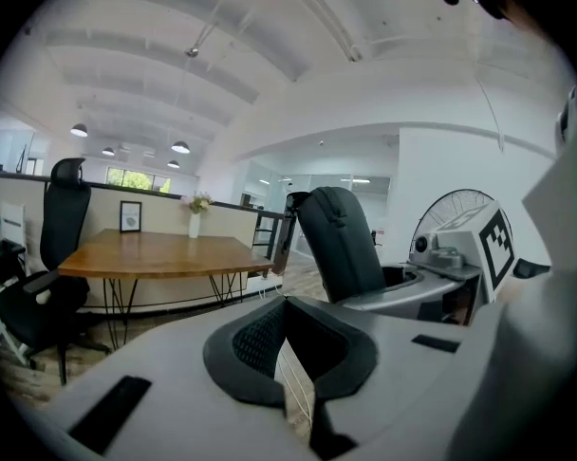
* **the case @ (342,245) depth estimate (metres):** 0.1
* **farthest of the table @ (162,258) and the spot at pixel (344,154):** spot at pixel (344,154)
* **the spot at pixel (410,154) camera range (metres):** 1.0
